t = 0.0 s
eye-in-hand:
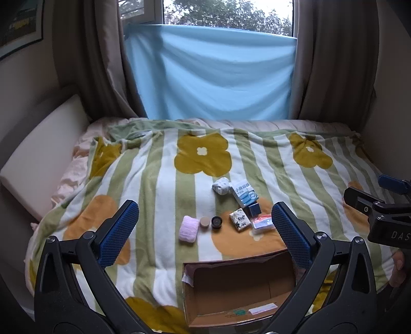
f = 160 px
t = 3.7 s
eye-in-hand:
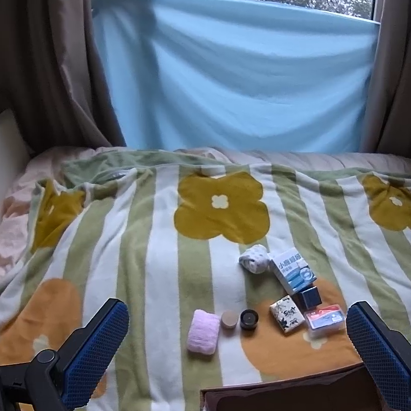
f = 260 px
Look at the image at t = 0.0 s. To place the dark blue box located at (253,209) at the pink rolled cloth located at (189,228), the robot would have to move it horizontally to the left in the image.
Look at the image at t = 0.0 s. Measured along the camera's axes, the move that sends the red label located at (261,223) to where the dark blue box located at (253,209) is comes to 1.6 cm to the left, 4.0 cm up and 4.2 cm forward.
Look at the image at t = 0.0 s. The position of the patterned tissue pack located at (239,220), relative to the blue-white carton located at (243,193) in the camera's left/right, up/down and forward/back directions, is 2.2 cm to the left, 7.6 cm down and 5.5 cm back.
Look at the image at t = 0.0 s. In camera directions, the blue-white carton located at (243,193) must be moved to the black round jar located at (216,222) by 9.5 cm to the left, 8.3 cm down and 5.3 cm back.
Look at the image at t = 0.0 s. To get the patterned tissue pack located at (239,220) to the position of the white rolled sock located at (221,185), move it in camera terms 5.1 cm to the left, 10.0 cm up and 8.1 cm forward.
